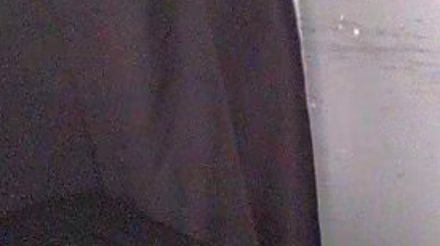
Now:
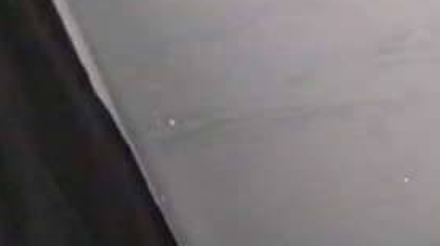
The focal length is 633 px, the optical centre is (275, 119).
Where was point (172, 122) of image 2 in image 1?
[356, 31]
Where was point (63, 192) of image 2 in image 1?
[219, 66]
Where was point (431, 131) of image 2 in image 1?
out of view
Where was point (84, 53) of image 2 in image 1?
out of view
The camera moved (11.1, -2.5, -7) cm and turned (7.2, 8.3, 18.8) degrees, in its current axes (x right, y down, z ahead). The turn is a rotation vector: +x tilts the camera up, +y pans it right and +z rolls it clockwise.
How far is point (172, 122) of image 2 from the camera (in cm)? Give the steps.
In image 1: (356, 31)
Lens distortion: small
With the camera's turn undone = (356, 31) rotated by (-7.2, -8.3, -18.8) degrees = (246, 104)
Disparity in x = 246 - 172 = 74 px
Pixels from centre = 246 - 275 = -29 px
Depth = (focal length * move right - pixels from centre * move ahead) / disparity = (633 * 11.1 - (-29) * (-7)) / 74 = (7026.3 - 203) / 74 = 6823.3 / 74 = 92.2 cm
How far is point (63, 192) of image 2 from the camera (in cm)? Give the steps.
In image 1: (219, 66)
Lens distortion: small
With the camera's turn undone = (219, 66) rotated by (-7.2, -8.3, -18.8) degrees = (125, 181)
Disparity in x = 125 - 63 = 62 px
Pixels from centre = 125 - 275 = -150 px
Depth = (focal length * move right - pixels from centre * move ahead) / disparity = (633 * 11.1 - (-150) * (-7)) / 62 = (7026.3 - 1050) / 62 = 5976.3 / 62 = 96.4 cm
